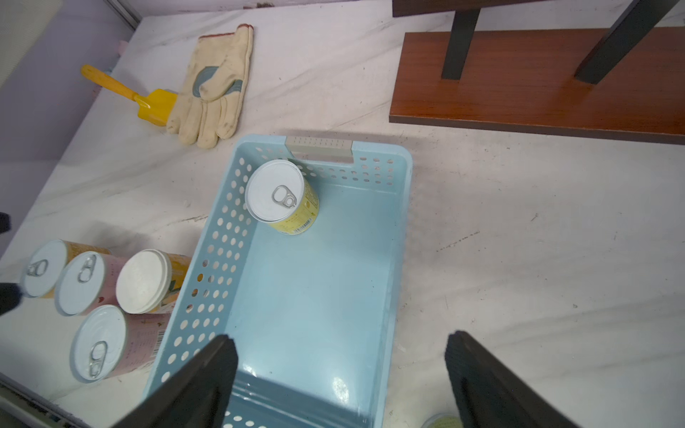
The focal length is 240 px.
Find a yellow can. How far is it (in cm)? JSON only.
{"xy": [282, 199], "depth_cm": 27.9}
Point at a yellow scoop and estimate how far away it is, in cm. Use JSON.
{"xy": [155, 104], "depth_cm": 46.6}
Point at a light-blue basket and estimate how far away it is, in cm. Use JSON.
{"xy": [300, 296], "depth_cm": 29.9}
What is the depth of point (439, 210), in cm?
30.1
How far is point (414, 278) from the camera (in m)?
0.282
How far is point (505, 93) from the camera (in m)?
0.316
